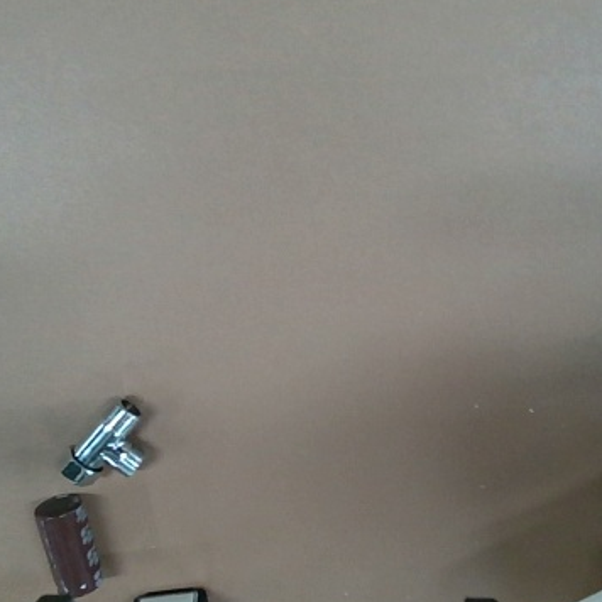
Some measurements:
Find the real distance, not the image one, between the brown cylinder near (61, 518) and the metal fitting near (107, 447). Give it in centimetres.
Roughly 5.5 centimetres
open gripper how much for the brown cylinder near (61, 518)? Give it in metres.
Roughly 0.030 metres
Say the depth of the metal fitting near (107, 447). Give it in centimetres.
Roughly 39.7 centimetres
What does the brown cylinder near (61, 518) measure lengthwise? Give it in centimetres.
Roughly 6.6 centimetres
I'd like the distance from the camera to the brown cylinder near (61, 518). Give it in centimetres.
Roughly 40.5 centimetres
